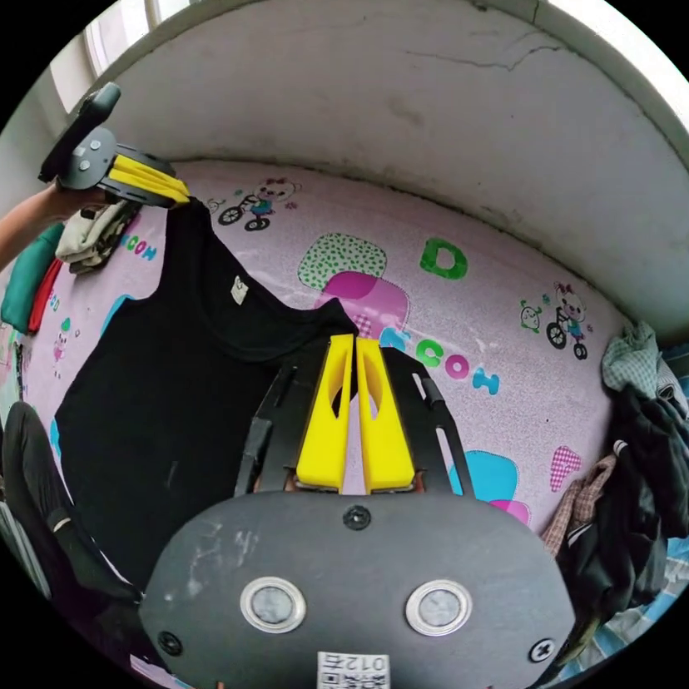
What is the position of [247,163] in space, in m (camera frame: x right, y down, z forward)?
(-0.272, -0.484, 0.490)

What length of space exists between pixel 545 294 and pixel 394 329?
0.357 metres

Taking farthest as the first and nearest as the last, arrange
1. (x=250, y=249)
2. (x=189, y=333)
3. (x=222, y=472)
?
1. (x=250, y=249)
2. (x=189, y=333)
3. (x=222, y=472)

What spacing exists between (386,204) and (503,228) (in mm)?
274

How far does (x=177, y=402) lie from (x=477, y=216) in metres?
0.687

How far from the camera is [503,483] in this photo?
28.3cm

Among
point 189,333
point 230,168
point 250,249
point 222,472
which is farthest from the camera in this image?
point 230,168

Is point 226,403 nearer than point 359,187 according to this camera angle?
Yes

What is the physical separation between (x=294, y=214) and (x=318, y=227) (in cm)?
6.7

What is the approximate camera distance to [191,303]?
13.73 inches

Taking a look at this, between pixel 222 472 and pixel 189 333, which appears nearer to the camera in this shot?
pixel 222 472

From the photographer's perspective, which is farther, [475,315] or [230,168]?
[230,168]

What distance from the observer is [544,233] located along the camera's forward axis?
357mm

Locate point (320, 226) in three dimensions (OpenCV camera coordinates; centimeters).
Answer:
(-4.8, -22.5, 41.3)

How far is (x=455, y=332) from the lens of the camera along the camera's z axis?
0.351m

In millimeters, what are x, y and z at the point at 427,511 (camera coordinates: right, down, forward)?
(19, 40, 46)

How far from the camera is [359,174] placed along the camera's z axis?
17.68 inches

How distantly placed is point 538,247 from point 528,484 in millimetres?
503

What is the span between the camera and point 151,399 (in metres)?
0.318

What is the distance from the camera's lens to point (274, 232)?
411mm

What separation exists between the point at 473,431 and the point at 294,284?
1.212ft

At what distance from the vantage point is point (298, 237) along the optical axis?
0.406 metres

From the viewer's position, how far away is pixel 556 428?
30.1 centimetres
